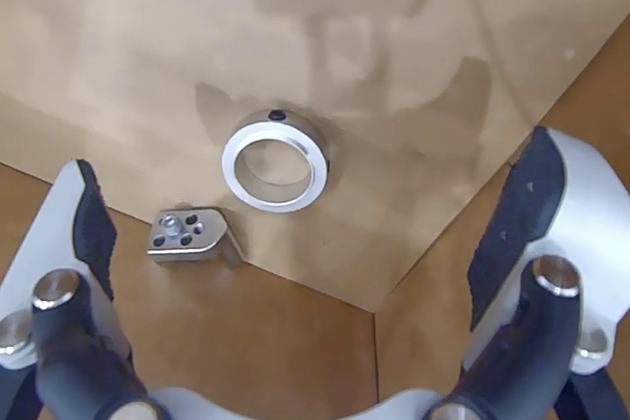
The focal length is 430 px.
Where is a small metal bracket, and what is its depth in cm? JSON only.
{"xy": [184, 234], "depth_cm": 22.3}
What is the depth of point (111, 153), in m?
0.22
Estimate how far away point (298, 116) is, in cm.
19.9
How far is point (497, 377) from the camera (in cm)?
6.4
